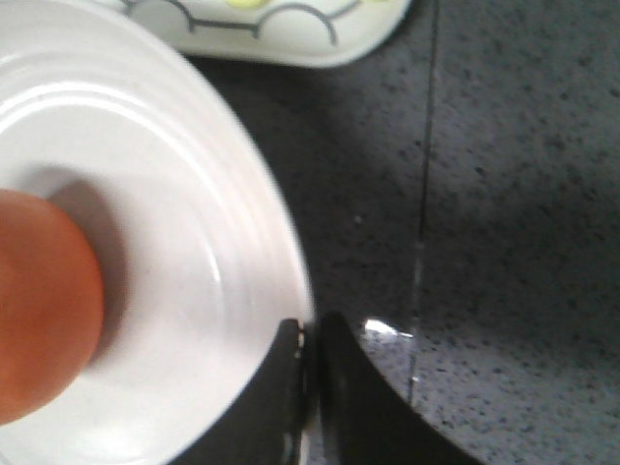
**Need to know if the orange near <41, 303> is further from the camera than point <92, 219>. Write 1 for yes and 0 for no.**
0

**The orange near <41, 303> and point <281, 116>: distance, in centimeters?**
10.4 cm

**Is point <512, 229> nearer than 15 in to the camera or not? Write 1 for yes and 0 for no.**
1

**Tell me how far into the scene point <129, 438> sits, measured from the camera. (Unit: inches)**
7.1 in

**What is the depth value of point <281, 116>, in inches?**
7.4 in

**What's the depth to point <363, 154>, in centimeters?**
18.2 cm

